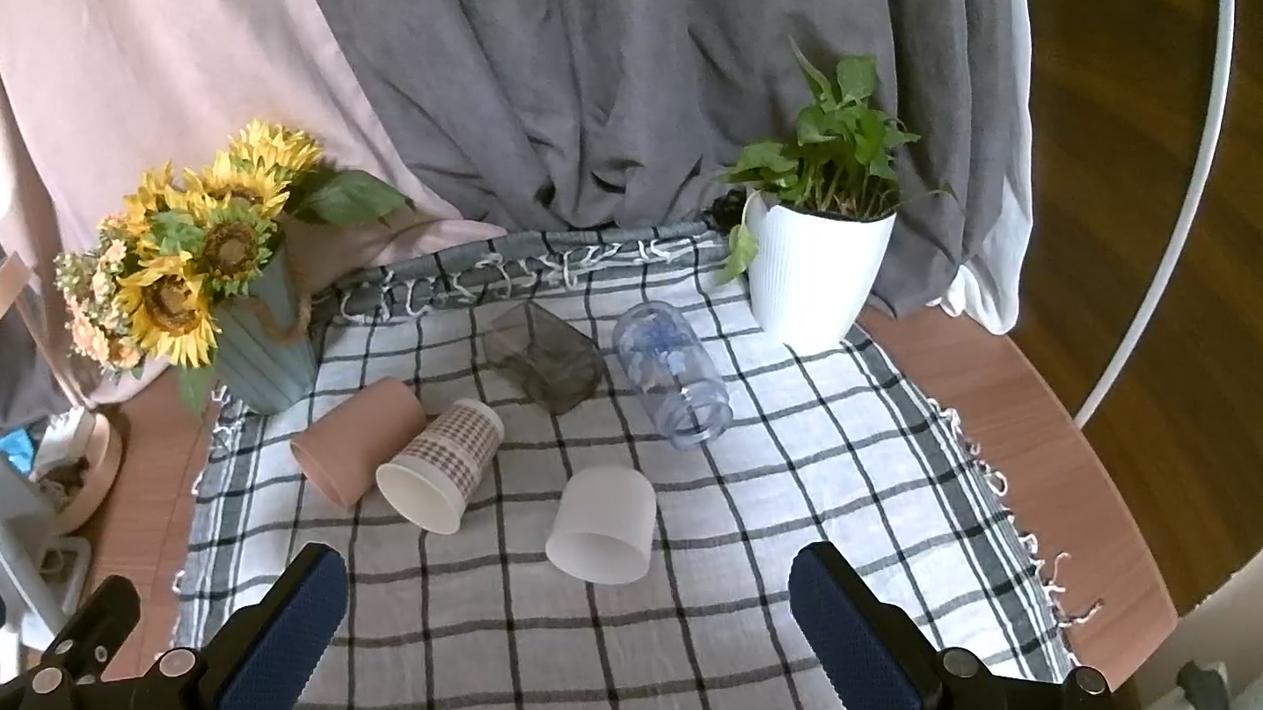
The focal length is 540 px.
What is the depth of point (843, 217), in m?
0.378
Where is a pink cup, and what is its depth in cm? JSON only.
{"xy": [359, 438], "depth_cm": 40.8}
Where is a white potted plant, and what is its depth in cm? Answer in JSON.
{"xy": [823, 252], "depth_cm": 40.3}
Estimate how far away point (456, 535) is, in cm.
40.1
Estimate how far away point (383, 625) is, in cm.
35.3
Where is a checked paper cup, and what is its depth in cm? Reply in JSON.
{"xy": [445, 460], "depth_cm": 37.9}
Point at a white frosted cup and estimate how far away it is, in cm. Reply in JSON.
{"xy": [604, 526], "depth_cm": 32.4}
